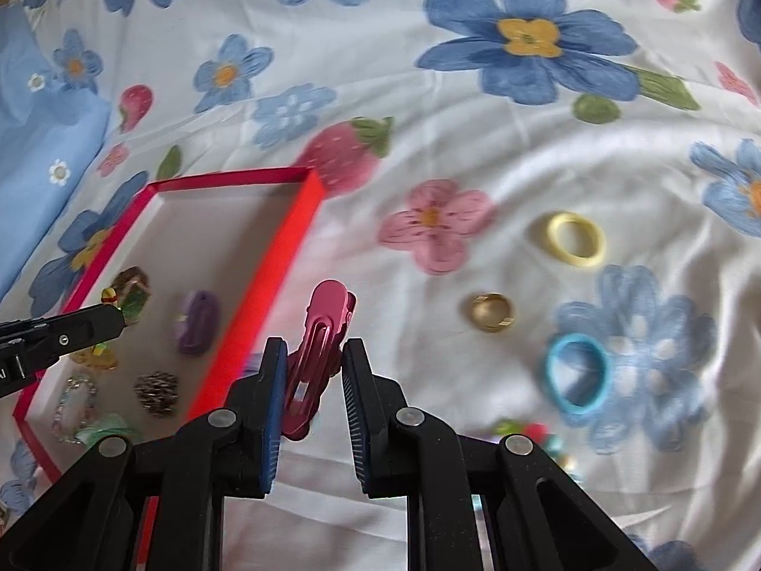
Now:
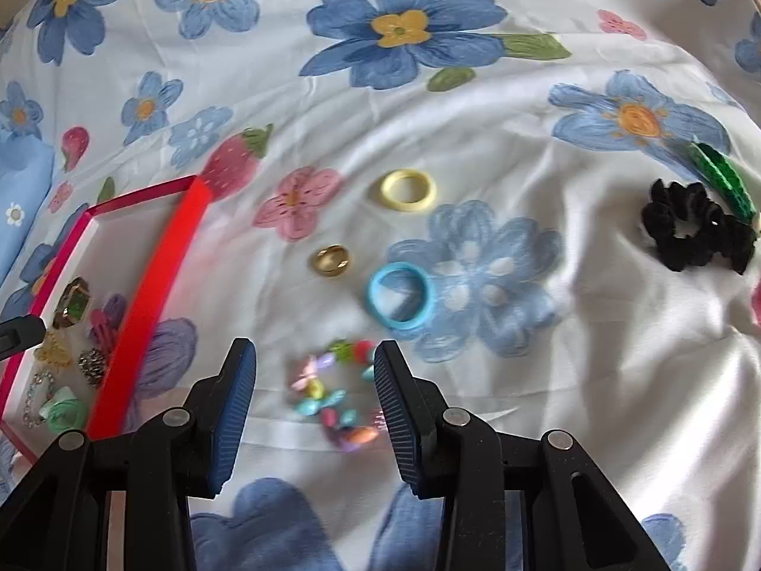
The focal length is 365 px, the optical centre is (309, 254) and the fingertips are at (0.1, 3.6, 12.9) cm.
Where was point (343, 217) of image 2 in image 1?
[500, 256]
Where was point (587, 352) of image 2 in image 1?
[723, 451]
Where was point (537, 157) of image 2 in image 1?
[697, 229]
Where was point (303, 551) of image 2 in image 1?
out of view
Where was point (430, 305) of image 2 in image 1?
[606, 388]
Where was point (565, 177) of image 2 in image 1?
[721, 258]
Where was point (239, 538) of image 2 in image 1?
out of view
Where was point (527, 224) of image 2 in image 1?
[686, 304]
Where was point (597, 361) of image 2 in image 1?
[728, 460]
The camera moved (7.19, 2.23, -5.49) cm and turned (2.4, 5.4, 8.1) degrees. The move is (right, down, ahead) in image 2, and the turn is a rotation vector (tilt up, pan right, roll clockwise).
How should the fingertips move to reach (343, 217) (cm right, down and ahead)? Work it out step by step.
Match in image 1: (500, 256)
Lens distortion: too large to triangulate
Depth ≈ 26.5 cm
Right of the camera = (x - centre x) * depth / focal length = (343 - 309) * 26.5 / 365 = 2.5 cm
Down from the camera = (y - centre y) * depth / focal length = (217 - 254) * 26.5 / 365 = -2.7 cm
Offset = (right, down, depth) - fingertips = (2.5, -2.7, 26.5) - (0.1, 3.6, 12.9) = (2.4, -6.3, 13.6) cm
Would the fingertips close on that exact spot? no
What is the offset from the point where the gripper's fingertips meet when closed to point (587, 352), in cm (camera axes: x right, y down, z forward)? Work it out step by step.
Match in image 1: (723, 451)
Lens distortion: too large to triangulate
Depth ≈ 13.1 cm
Right of the camera ≈ 13.2 cm
Down from the camera ≈ 4.7 cm
Offset = (right, down, depth) - fingertips = (13.2, 4.7, 13.1) - (0.1, 3.6, 12.9) = (13.1, 1.1, 0.2) cm
Would the fingertips close on that exact spot? no
